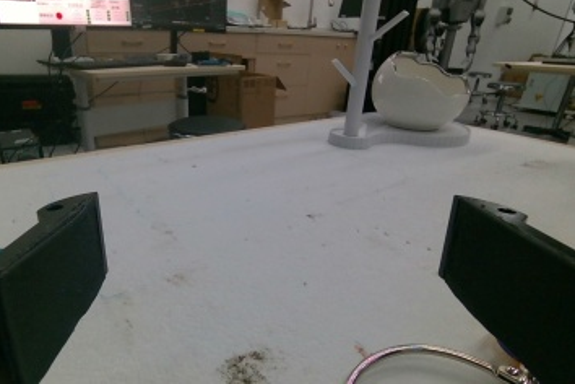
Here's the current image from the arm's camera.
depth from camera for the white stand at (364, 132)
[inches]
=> 20.0 in.
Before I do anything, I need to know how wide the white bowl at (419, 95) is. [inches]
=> 5.1 in.
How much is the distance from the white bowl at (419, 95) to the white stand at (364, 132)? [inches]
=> 3.4 in.
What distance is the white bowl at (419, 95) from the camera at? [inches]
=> 19.2 in.
